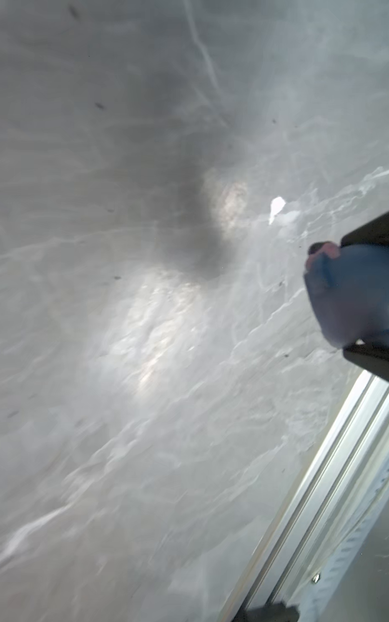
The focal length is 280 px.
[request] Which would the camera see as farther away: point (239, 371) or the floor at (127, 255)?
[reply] point (239, 371)
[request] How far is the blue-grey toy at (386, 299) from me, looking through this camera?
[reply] ~8.3 centimeters
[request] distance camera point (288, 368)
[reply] ~17.2 centimeters
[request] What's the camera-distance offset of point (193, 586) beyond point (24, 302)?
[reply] ~9.4 centimeters
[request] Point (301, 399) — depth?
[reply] ~18.7 centimeters
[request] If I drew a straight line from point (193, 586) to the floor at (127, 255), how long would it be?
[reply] ~22.5 centimeters
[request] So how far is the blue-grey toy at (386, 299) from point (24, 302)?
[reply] ~11.4 centimeters
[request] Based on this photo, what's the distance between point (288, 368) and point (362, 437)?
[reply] ~12.2 centimeters
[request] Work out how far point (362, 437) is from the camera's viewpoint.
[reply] ~23.6 centimeters
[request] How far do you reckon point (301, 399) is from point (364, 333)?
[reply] ~11.3 centimeters
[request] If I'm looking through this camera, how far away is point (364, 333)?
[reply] ~8.7 centimeters
